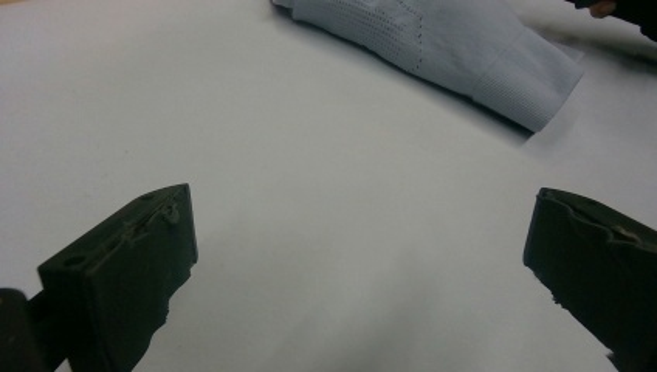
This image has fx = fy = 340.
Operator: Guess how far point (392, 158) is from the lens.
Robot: 8.6 inches
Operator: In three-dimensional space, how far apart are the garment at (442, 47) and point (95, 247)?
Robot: 10.6 inches
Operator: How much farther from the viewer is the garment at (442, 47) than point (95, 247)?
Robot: 8.0 inches
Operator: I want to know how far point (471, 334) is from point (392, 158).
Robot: 4.4 inches
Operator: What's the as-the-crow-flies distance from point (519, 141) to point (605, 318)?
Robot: 8.2 inches
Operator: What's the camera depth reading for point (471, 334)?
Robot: 5.8 inches
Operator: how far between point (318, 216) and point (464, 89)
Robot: 6.6 inches
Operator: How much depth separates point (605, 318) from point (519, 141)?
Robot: 7.1 inches
